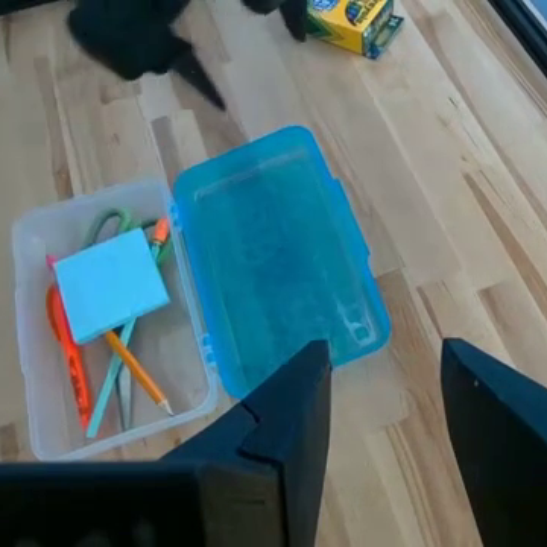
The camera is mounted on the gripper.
<question>Which image direction, left or right, takes a centred tool away from the orange pencil seen at 119,348?</question>
<answer>right</answer>
<question>Turn this picture through a full turn: is the orange pen seen at 55,304 then on the left or right of it?</question>
<answer>left</answer>
<question>If the orange pen seen at 55,304 were pushed a little toward the right edge of the frame, would it get farther from the centre?</question>
<answer>no</answer>
